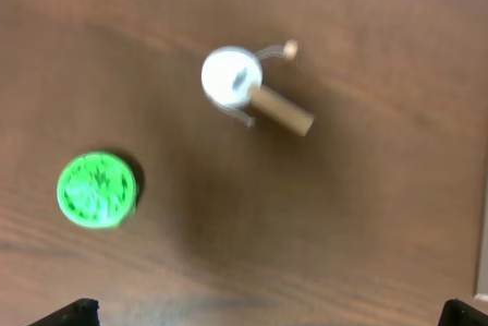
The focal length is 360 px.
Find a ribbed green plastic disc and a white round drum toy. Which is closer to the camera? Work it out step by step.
Ribbed green plastic disc: at (98, 188), depth ≈ 24.3 cm
White round drum toy: at (231, 72), depth ≈ 28.9 cm
Compare the depths: 24.3 < 28.9
Closer: ribbed green plastic disc
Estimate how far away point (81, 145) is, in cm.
27.0
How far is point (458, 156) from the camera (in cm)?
32.0
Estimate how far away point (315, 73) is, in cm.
31.4
